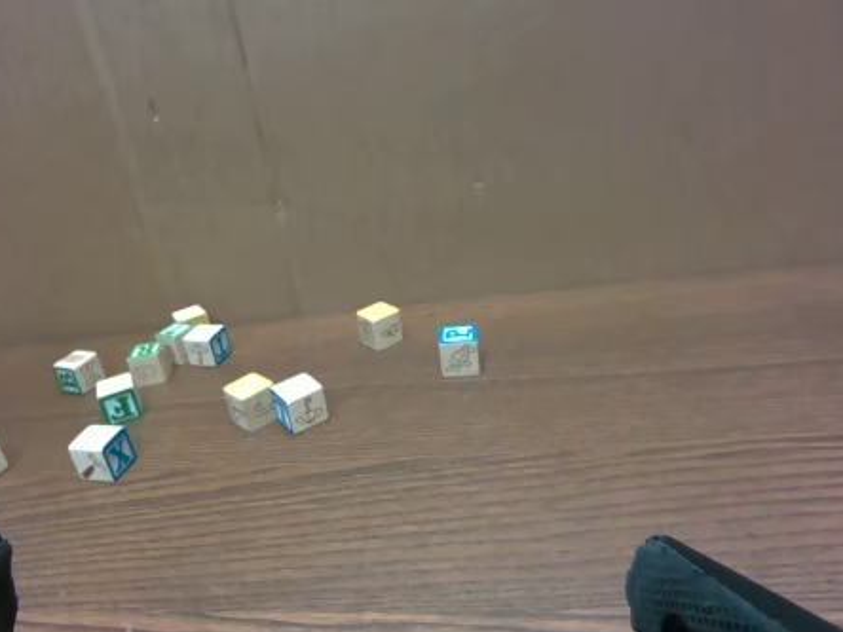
**If something were placed exactly halfway between the whitish cube at <300, 408> and the small letter cube at <458, 334>, would it appear to the left of the whitish cube at <300, 408>?**
no

**To swap the small letter cube at <458, 334> and the whitish cube at <300, 408>, which way should someone at the camera slide the whitish cube at <300, 408>, left or right?**
right

